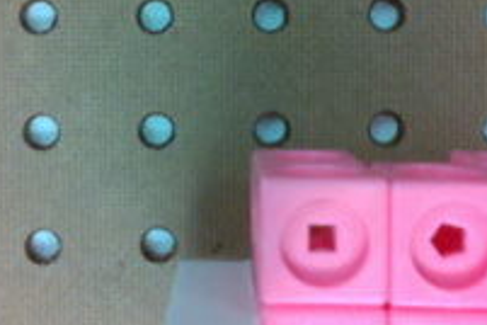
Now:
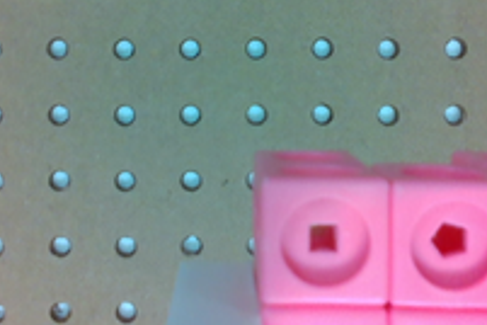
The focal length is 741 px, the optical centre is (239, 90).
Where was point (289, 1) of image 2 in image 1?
out of view
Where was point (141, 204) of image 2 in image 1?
[71, 288]
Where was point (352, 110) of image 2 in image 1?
[439, 122]
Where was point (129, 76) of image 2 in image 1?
[49, 63]
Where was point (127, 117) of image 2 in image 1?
[46, 135]
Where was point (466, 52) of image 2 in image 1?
out of view
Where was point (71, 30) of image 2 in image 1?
out of view
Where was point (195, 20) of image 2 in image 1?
out of view
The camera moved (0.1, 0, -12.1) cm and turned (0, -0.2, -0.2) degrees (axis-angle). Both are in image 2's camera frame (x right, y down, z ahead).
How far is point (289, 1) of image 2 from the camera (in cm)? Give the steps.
Match in image 1: out of view, so can't triangulate
Depth ≈ 28.3 cm
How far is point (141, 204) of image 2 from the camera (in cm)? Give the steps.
Match in image 1: (71, 288)
Lens distortion: small
Without the rotation = (71, 288) rotated by (0, 0.2, 0.2) degrees = (73, 287)
Parallax in y = 287 − 204 = 83 px
Pixels from centre = 287 − 90 = 197 px
Depth = (focal length × move down − pixels from centre × move ahead) ÷ parallax = (741 × 0 − 197 × (-12.1)) ÷ 83 = (0 − (-2383.7)) ÷ 83 = 2383.7 ÷ 83 = 28.7 cm
